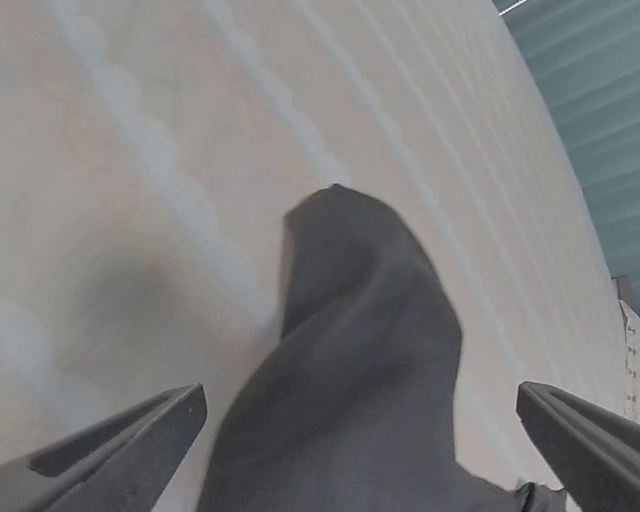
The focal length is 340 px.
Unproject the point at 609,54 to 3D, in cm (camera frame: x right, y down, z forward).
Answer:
(98.5, -68.0, 78.8)

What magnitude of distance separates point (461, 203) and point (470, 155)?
0.246 ft

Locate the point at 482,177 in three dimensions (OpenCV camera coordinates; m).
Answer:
(0.166, -0.080, 0.318)

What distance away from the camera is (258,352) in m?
0.138

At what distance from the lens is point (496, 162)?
1.173 ft

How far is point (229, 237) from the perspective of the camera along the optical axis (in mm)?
139

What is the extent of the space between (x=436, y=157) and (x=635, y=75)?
122.8cm

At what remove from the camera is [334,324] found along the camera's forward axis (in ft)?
0.381

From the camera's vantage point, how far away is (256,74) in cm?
16.2

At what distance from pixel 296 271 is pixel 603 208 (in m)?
1.558

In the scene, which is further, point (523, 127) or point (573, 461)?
point (523, 127)

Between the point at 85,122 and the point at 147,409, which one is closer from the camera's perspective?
the point at 147,409

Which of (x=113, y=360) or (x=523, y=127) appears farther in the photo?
(x=523, y=127)

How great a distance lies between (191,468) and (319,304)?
0.077 metres

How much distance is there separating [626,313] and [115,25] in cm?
160.0

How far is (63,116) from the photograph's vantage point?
103 mm

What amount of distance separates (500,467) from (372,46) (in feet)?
1.202

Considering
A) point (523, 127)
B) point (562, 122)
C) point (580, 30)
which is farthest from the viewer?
point (562, 122)

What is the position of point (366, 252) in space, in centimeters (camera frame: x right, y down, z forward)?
(1.7, -0.1, 12.2)

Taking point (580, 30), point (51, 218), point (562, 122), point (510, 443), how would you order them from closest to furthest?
point (51, 218)
point (510, 443)
point (580, 30)
point (562, 122)

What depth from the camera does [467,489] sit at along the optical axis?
0.190m

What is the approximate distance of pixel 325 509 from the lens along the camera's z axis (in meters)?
0.121

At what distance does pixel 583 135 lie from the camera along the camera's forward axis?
3.316 ft
